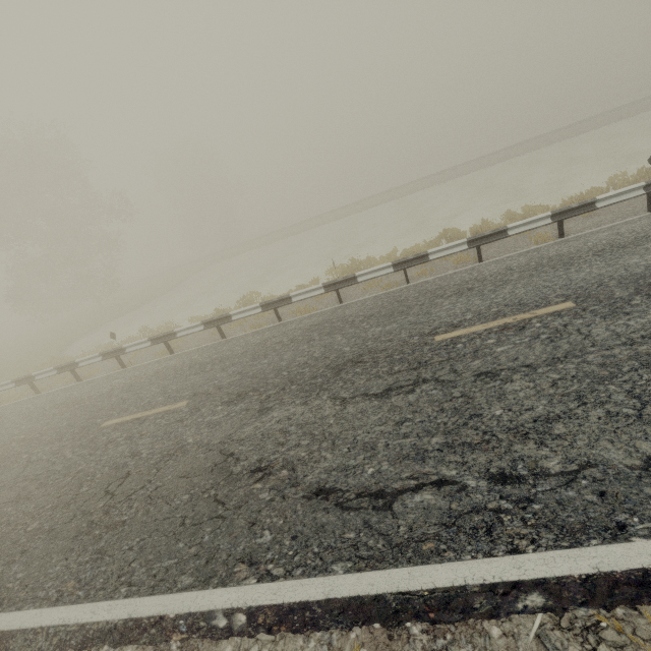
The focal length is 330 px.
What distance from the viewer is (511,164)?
32.5 m

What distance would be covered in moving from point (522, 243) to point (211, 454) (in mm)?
9688

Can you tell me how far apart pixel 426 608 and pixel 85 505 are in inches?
202

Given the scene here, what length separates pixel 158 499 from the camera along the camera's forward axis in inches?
179

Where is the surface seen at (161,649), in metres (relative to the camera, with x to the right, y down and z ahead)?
(-1.52, 3.00, 3.01)

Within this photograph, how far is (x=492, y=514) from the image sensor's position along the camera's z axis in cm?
294

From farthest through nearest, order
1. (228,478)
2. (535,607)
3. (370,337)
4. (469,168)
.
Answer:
(469,168), (370,337), (228,478), (535,607)

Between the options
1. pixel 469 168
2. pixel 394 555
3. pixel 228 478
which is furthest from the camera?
pixel 469 168

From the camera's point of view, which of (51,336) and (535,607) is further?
(51,336)

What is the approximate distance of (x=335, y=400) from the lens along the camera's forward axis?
5168mm

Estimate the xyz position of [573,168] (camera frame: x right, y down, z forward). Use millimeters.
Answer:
(15314, -9717, 20125)

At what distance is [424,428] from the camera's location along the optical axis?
13.3ft

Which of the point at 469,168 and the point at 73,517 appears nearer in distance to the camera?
the point at 73,517

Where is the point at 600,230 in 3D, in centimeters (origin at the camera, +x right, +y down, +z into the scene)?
(667, -231, 789)

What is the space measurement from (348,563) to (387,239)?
1840cm

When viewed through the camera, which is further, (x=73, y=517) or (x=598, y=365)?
(x=73, y=517)

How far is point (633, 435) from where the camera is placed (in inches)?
123

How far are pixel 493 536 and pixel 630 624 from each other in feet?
2.87

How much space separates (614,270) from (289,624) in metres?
7.20
